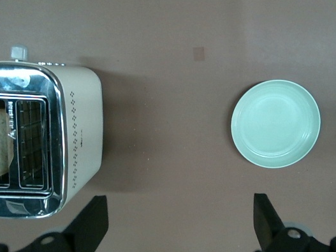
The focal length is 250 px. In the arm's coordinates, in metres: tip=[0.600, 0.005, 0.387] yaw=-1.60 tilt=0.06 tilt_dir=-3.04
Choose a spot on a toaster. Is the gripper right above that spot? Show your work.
Toaster: pixel (77, 136)
Where the gripper would land: (191, 107)
Error right in the image ~ -0.192 m
Error up in the image ~ -0.024 m
Image right, in the arm's axes = (cos(yaw), sin(yaw)) = (cos(-1.60), sin(-1.60)) = (-0.029, -1.000)
Image up, in the arm's axes = (-sin(yaw), cos(yaw)) = (1.000, -0.029)
Move = error right * image right + error up * image up = -0.192 * (-0.029, -1.000) + (-0.024) * (1.000, -0.029) = (-0.018, 0.193) m
Target = tip + move = (0.600, 0.005) + (-0.018, 0.193) = (0.582, 0.198) m
Distance to move = sqrt((-0.018)**2 + 0.193**2) = 0.194 m
Lined up (within 0.02 m)? 0.194 >= 0.02, so no
